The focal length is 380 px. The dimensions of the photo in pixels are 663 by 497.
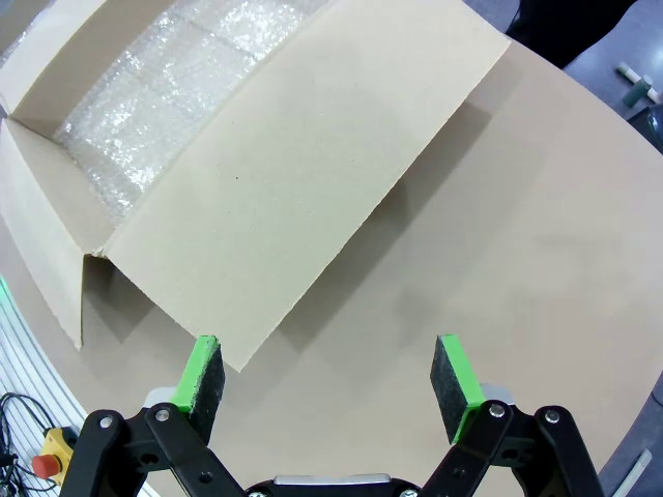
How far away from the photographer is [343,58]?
227mm

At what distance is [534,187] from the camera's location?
293 millimetres

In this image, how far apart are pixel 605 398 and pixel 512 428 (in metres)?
0.265

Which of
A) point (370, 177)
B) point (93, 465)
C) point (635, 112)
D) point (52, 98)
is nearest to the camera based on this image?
point (93, 465)

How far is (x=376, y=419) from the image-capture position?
281 millimetres

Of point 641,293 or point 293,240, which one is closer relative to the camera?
point 293,240

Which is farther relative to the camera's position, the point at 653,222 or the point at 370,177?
the point at 653,222

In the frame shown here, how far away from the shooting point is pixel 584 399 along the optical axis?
25.6 cm

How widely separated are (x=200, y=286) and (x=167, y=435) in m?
0.154

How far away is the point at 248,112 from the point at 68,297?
20.3 centimetres

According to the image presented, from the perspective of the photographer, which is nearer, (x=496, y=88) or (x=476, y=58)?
(x=476, y=58)

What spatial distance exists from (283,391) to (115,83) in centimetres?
39.9

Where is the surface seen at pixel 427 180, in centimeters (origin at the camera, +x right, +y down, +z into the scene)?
(8.1, -6.4, 30.7)

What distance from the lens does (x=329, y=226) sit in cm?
22.3

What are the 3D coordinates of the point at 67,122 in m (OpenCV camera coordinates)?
(-0.331, -0.167, 0.366)

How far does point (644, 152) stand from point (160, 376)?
534 mm

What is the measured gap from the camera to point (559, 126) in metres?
0.299

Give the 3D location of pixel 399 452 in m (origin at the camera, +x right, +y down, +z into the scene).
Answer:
(0.055, 0.161, 0.273)

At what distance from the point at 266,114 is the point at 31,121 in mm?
339

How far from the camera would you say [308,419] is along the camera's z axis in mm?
288

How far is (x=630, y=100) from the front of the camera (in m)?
1.014

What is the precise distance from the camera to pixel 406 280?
297 millimetres

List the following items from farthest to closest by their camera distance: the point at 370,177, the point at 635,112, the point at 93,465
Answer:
1. the point at 635,112
2. the point at 370,177
3. the point at 93,465
